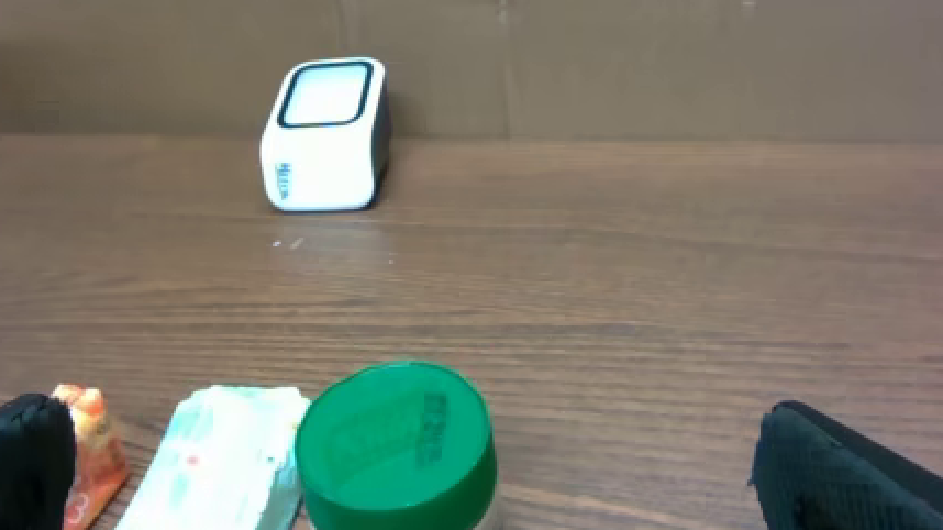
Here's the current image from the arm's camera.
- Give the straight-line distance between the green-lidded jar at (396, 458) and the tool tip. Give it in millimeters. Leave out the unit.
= 141
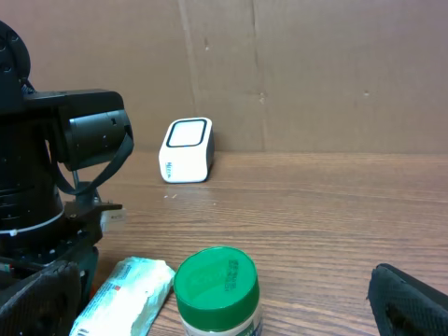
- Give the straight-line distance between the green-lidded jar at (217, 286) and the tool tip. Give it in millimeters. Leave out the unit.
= 142
